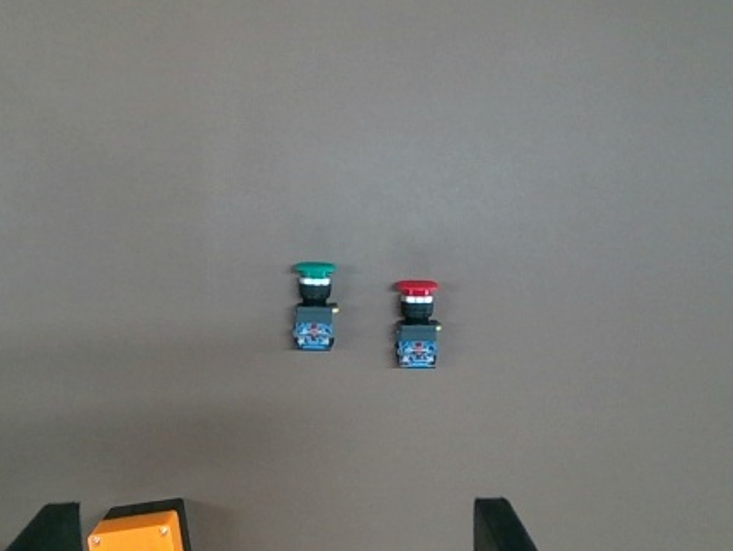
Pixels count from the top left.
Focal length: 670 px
Input: What's the depth to point x=257, y=491?
1. 215.8 centimeters
2. 63.0 centimeters
3. 116.6 centimeters
4. 399.6 centimeters
Output: 2
Input: Determine whether point x=513, y=529 or point x=525, y=281 is closer to the camera.
1. point x=525, y=281
2. point x=513, y=529
Output: 2
Input: Give me the range from the camera to point x=515, y=26.
1. 37.2 centimeters
2. 62.3 centimeters
Output: 2
Input: Please tell me the depth of point x=708, y=503 as seen from the camera.
1. 66.3 centimeters
2. 130.6 centimeters
Output: 1
